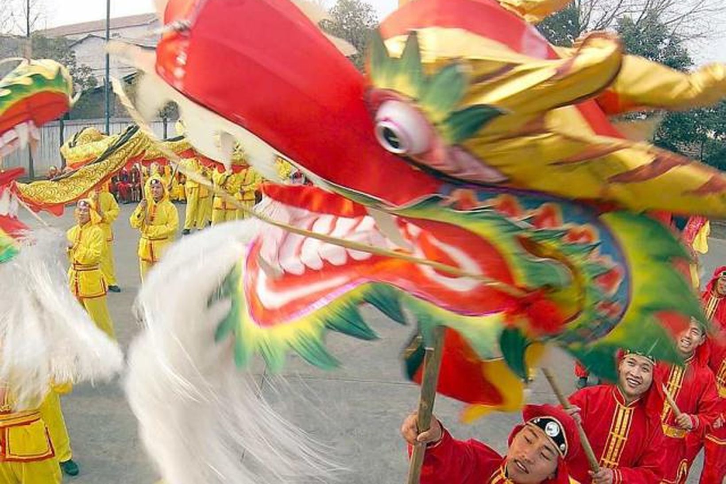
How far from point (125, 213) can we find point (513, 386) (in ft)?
48.4

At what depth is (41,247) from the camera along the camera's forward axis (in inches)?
123

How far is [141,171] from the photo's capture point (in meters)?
11.3

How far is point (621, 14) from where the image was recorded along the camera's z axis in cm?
1752

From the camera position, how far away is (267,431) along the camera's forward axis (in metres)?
1.51

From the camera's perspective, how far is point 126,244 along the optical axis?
1134 cm

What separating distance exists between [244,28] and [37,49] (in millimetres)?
25075

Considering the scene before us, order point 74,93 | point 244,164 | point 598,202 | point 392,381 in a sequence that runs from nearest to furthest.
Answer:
point 598,202 → point 244,164 → point 74,93 → point 392,381

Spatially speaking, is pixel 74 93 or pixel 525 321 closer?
pixel 525 321

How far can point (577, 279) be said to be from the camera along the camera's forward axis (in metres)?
1.20

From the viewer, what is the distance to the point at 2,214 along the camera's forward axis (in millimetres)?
3387

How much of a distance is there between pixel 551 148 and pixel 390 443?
389 cm

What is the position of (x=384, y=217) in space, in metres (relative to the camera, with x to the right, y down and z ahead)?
(0.04, -0.04, 1.25)

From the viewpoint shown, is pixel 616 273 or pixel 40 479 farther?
pixel 40 479

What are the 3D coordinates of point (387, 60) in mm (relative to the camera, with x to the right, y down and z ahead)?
(40, -291, 1154)

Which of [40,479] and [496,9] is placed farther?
[40,479]

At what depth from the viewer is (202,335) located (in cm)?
142

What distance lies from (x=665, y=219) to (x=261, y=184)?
2.63 ft

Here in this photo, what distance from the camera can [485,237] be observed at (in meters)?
1.18

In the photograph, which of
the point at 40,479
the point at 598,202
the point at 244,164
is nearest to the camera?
the point at 598,202

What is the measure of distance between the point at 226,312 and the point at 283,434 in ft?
1.00

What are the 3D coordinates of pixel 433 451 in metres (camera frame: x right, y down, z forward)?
(0.21, 0.61, 2.11)

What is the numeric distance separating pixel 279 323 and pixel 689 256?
2.33 ft
